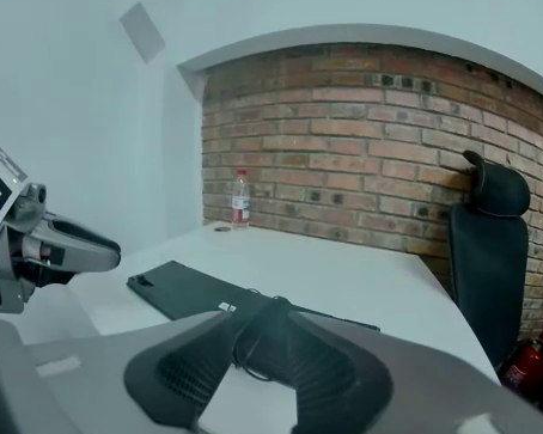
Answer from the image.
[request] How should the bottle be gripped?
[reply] Gently around its middle, keeping it upright
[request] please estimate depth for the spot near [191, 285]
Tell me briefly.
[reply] 295 mm from the camera.
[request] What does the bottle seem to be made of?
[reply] Clear plastic
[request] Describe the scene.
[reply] A white table holds a flat dark rectangular object with a dark cable on it, and a clear bottle with a red cap stands near the back. Behind the table is a brick wall set in a pale surround, with a black chair and part of a red fire extinguisher on the right. Gripper jaws fill the bottom of the view, and another gripper reaches in from the left.
